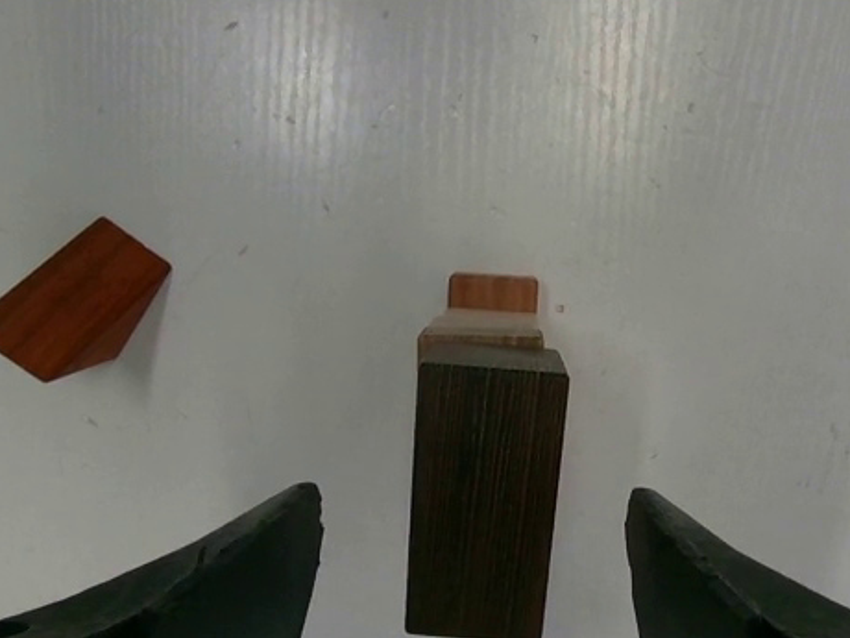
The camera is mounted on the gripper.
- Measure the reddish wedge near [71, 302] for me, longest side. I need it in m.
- 0.059 m
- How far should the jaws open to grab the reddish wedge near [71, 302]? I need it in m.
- 0.037 m
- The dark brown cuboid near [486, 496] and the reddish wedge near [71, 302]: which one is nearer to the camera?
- the dark brown cuboid
